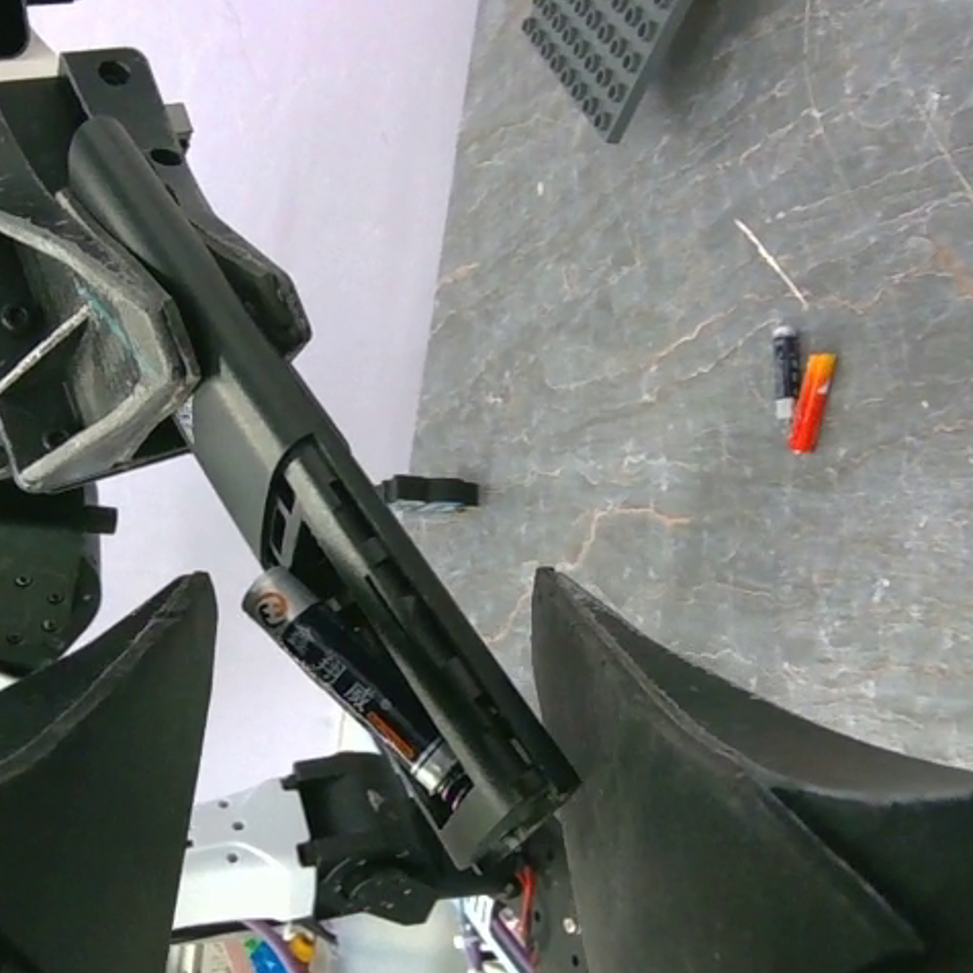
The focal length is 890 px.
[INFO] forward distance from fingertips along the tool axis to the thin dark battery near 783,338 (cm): 22
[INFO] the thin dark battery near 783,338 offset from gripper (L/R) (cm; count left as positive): -18
